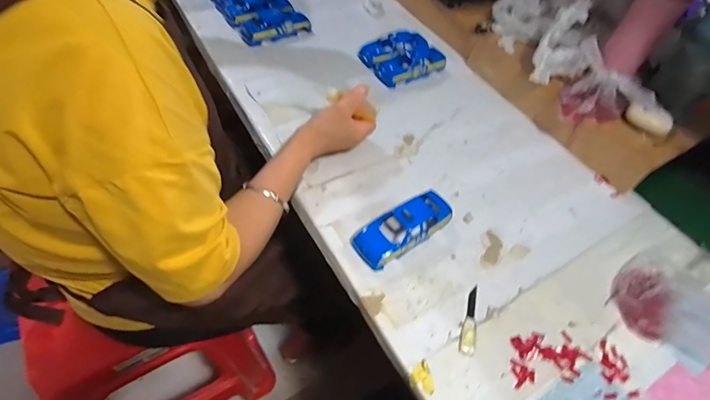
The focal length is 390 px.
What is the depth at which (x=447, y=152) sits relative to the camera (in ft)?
1.915

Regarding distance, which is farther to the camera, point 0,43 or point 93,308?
point 93,308

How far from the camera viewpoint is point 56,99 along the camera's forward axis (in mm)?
261

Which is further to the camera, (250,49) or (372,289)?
(250,49)

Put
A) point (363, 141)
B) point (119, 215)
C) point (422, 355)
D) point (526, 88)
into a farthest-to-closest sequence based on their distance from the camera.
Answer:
point (526, 88), point (363, 141), point (422, 355), point (119, 215)

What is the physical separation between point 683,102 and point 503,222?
0.316 metres

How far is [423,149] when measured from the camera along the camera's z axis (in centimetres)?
58.1

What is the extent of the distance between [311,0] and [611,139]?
601 millimetres

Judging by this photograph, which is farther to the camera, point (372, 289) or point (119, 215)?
point (372, 289)

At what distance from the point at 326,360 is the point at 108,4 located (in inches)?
37.61

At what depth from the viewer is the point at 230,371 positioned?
862mm

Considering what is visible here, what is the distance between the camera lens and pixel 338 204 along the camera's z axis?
506 millimetres

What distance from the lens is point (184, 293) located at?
376 millimetres

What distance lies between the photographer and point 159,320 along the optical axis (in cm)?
53.6

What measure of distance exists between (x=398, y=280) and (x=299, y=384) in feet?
2.444

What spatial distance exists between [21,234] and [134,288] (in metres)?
0.150

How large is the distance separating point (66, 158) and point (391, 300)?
32.3 centimetres

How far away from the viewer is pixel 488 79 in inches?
26.93

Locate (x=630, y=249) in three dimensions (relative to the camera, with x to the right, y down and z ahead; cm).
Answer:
(35.8, 6.4, 50.4)

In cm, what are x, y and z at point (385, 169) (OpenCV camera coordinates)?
(4.2, -4.3, 54.6)

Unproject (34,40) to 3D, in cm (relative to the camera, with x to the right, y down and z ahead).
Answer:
(-20.6, -10.3, 25.0)

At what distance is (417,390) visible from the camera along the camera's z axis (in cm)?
38.1

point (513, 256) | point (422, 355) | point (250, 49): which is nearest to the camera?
point (422, 355)
